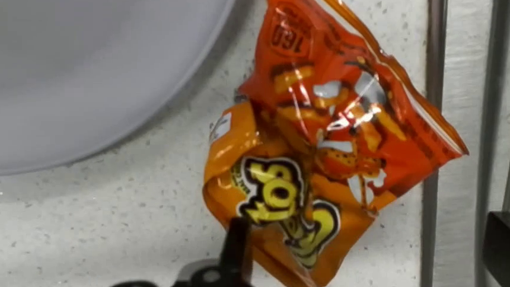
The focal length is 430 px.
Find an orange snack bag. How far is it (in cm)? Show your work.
Pixel: (337, 137)
Endpoints: (209, 210), (380, 50)
Apparent size = sqrt((380 - 209)^2 + (210 - 50)^2) = 234 px
Real size: about 9.2 cm
Distance = focal length * real size / apparent size = 430 * 9.2 / 234 = 16.9 cm
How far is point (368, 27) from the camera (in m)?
0.19
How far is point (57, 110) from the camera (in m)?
0.20
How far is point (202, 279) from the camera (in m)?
0.11
